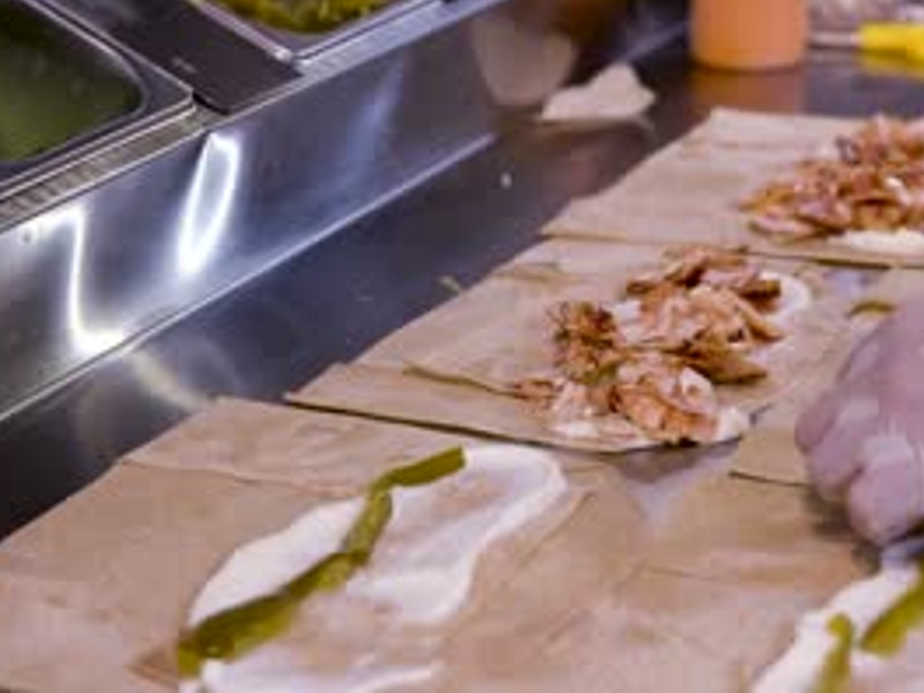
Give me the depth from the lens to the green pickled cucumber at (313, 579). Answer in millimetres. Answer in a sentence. The depth of the green pickled cucumber at (313, 579) is 1357 mm.
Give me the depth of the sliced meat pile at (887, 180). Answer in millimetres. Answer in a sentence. The depth of the sliced meat pile at (887, 180) is 1749 mm.
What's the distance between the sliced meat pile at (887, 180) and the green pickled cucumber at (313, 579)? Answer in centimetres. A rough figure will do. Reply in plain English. Straight-line distance, the sliced meat pile at (887, 180) to the green pickled cucumber at (313, 579): 51 cm.
